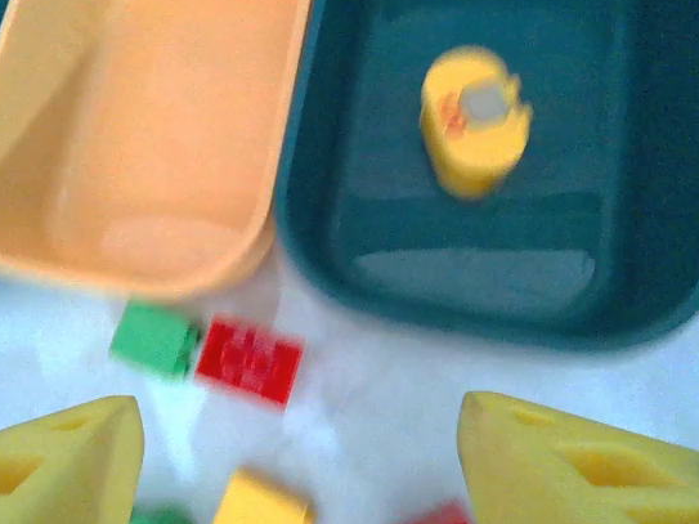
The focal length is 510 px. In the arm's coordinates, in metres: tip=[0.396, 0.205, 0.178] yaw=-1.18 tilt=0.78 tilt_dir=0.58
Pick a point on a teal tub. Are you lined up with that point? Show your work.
Teal tub: pixel (582, 256)
Going straight down, the gripper lands at: (361, 400)
Error right in the image ~ 0.108 m
Error up in the image ~ 0.064 m
Image right, in the arm's axes = (cos(yaw), sin(yaw)) = (cos(-1.18), sin(-1.18)) = (0.381, -0.925)
Image up, in the arm's axes = (-sin(yaw), cos(yaw)) = (0.925, 0.381)
Move = error right * image right + error up * image up = 0.108 * (0.381, -0.925) + 0.064 * (0.925, 0.381) = (0.100, -0.076) m
Goal = tip + move = (0.396, 0.205) + (0.100, -0.076) = (0.496, 0.129) m
Length of the move = sqrt(0.100**2 + (-0.076)**2) = 0.126 m
Lined up (within 0.02 m)? 0.126 >= 0.02, so no
